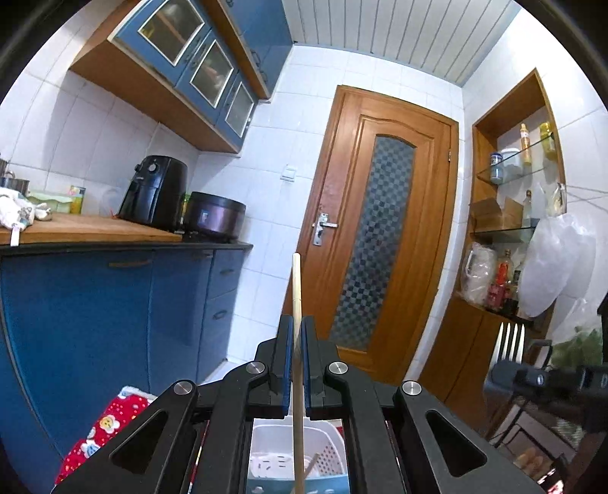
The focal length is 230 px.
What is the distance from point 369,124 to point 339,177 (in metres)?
0.416

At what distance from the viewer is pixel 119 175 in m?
0.782

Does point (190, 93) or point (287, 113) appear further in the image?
point (287, 113)

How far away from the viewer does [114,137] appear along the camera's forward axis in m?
0.672

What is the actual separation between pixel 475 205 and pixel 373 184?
60.0 centimetres

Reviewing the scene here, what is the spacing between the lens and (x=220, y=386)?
68 mm

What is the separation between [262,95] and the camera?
4.025ft

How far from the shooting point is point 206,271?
3.039 feet

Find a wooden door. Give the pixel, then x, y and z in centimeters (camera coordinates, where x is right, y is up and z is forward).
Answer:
(380, 236), at (45.5, 13.8, 126.2)

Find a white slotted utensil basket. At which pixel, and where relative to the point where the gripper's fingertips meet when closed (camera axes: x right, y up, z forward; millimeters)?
(334, 452), offset (49, -227, 108)

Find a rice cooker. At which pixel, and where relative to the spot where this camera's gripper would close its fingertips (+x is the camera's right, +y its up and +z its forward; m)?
(215, 217), offset (-0.399, 0.241, 0.924)

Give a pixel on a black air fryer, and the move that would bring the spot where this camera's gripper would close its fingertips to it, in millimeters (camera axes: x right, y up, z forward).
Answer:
(156, 192), offset (-522, 284, 589)

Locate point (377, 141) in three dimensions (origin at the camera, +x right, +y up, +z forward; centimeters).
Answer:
(46.9, 71.1, 122.0)

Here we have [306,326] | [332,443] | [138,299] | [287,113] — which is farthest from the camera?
[287,113]

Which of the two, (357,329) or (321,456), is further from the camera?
(357,329)

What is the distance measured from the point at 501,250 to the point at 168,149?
6.044 ft

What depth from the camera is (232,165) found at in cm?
134.5

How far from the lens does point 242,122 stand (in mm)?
1210

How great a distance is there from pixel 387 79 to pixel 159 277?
176.9cm

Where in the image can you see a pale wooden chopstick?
(296, 281)

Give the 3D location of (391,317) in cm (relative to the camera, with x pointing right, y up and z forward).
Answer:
(53.6, -32.9, 127.4)

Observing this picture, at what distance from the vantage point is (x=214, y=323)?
1125 millimetres
